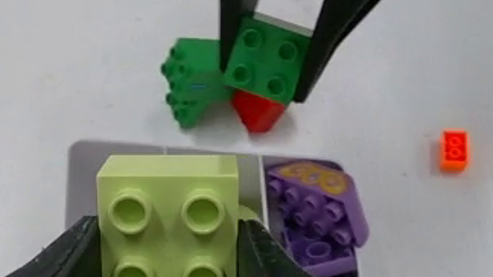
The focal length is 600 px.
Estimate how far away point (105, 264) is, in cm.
13.7
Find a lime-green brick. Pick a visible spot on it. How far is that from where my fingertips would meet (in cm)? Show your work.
Where the fingertips would meet: at (168, 231), depth: about 14.9 cm
Lime-green brick: at (168, 207), depth: about 13.5 cm
Ahead = object depth - fingertip depth = 13.5 - 14.9 = -1.4 cm
Right of the fingertips: about 0.1 cm
Down from the fingertips: about -0.7 cm
Total distance = sqrt(ahead^2 + right^2 + down^2) = sqrt((-1.4)^2 + 0.1^2 + (-0.7)^2) = 1.6 cm
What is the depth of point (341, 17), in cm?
22.6
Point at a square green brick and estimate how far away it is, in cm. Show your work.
Location: (267, 60)
Edge pixels: (256, 93), (279, 24)
Size in the image = sqrt((279 - 256)^2 + (93 - 24)^2) = 73 px
Real size: about 3.1 cm
Distance from the camera = focal length * real size / size in the image = 600 * 3.1 / 73 = 25.5 cm
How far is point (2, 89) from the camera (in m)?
0.51
